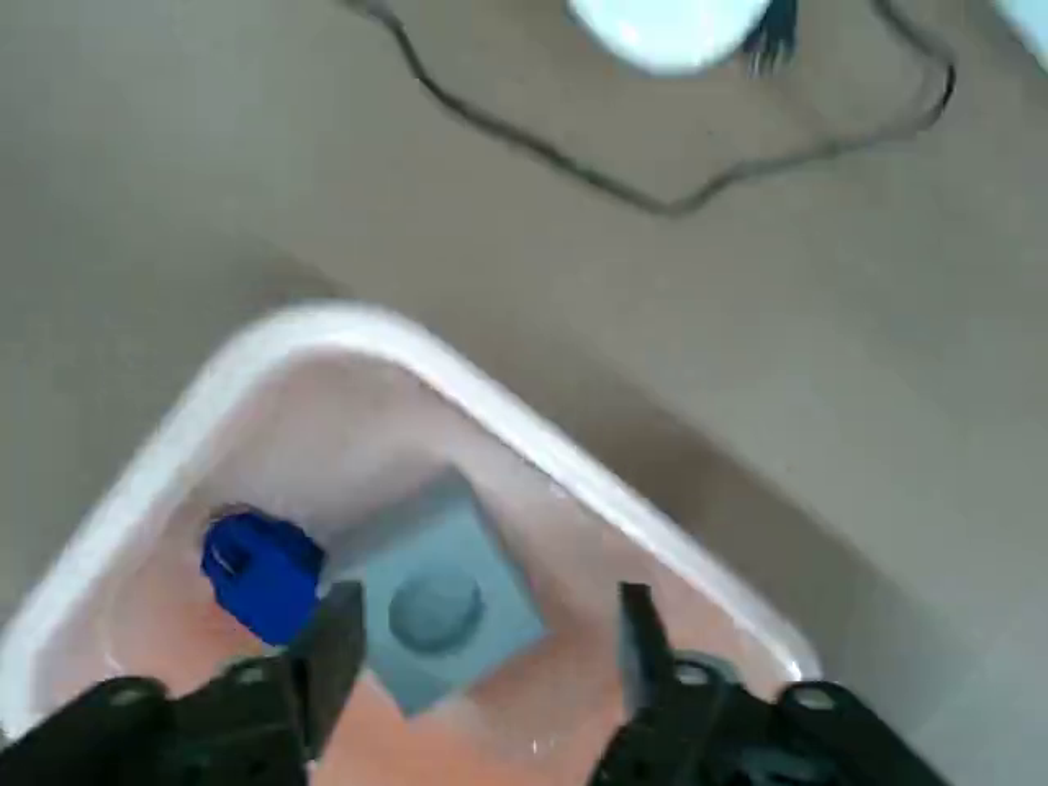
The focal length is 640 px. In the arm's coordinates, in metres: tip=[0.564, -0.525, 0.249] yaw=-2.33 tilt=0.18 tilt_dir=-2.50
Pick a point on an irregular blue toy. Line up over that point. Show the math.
Irregular blue toy: pixel (261, 573)
Spot straight below the gripper: (453, 428)
Error right in the image ≈ -0.107 m
Error up in the image ≈ -0.071 m
Image right, in the arm's axes = (cos(yaw), sin(yaw)) = (cos(-2.33), sin(-2.33)) = (-0.688, -0.725)
Image up, in the arm's axes = (-sin(yaw), cos(yaw)) = (0.725, -0.688)
Move = error right * image right + error up * image up = -0.107 * (-0.688, -0.725) + (-0.071) * (0.725, -0.688) = (0.022, 0.126) m
Target = tip + move = (0.564, -0.525) + (0.022, 0.126) = (0.586, -0.399) m
Distance to move = sqrt(0.022^2 + 0.126^2) = 0.128 m
Lined up before moving (within 0.02 m)? 0.128 >= 0.02, so no
